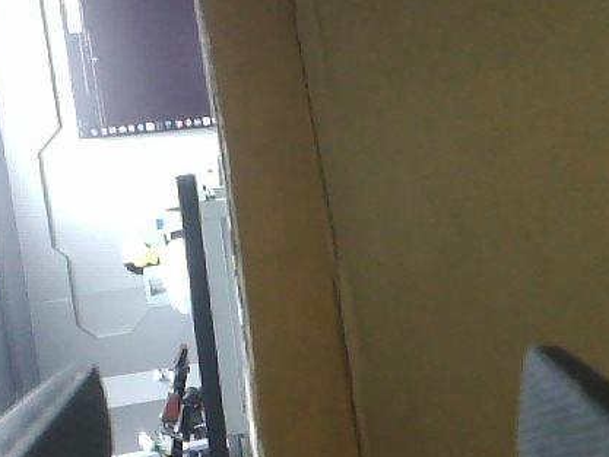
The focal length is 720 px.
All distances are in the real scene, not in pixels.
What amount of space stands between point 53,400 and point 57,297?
19.352ft

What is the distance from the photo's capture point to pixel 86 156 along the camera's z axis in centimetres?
562.3

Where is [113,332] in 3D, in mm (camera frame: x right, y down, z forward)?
(-1543, 838, 5853)

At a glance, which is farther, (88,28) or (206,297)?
(88,28)

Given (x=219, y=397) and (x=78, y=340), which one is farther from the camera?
(x=78, y=340)

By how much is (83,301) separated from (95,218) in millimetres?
669

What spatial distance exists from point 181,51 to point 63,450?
614.7cm

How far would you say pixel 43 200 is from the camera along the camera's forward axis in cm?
549.8

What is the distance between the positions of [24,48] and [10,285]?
1.765 m

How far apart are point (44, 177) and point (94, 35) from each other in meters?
1.219

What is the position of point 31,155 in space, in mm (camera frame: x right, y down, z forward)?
(-2038, -547, 5409)

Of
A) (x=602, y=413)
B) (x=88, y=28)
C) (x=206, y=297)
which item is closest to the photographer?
(x=602, y=413)

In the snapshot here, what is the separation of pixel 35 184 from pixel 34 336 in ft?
3.896

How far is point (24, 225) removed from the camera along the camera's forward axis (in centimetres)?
550.0

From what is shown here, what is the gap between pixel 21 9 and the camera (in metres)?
5.254

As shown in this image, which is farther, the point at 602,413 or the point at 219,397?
the point at 219,397

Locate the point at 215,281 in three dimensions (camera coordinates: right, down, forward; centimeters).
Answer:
(-27.1, 16.0, 219.5)

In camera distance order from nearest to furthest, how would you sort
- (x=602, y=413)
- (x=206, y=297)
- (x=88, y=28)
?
(x=602, y=413) → (x=206, y=297) → (x=88, y=28)

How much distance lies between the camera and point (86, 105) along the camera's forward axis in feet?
19.173

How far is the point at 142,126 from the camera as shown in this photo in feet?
19.790

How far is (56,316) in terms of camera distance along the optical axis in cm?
568.3

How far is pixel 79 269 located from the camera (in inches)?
224.03

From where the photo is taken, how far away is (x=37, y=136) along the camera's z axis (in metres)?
5.394
